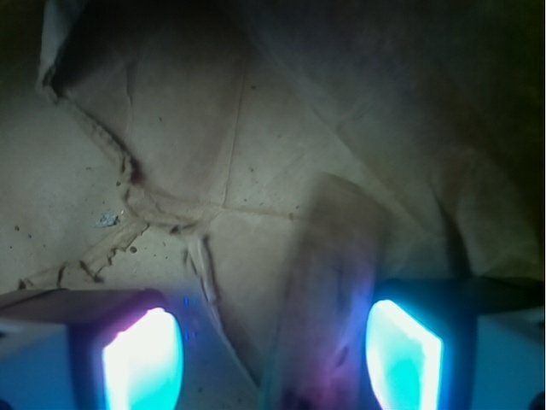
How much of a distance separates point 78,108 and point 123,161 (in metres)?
0.021

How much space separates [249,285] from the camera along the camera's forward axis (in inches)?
2.94

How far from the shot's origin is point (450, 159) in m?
0.078

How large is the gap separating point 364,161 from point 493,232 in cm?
4.2

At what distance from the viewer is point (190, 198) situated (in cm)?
7.7

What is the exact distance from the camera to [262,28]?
3.14 inches

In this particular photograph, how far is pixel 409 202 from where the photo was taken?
0.079 meters

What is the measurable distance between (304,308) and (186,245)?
1.42 inches

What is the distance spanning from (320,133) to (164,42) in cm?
5.2

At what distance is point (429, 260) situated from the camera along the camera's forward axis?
7.6 centimetres

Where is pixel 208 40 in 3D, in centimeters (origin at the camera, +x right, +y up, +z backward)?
(-1.5, 4.9, -8.0)

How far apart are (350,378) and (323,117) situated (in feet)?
0.242

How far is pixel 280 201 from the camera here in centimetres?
7.9

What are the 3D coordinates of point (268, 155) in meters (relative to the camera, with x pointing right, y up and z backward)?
(0.003, 0.015, -0.081)

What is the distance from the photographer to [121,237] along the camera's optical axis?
0.074 meters

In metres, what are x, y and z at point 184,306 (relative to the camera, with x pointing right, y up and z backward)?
(-0.019, -0.025, -0.072)

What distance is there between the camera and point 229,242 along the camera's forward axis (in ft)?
0.250

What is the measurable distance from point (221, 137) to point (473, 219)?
2.97 inches
